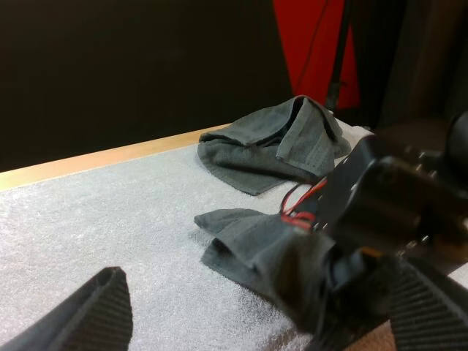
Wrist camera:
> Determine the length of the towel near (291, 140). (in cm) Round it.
23 cm.
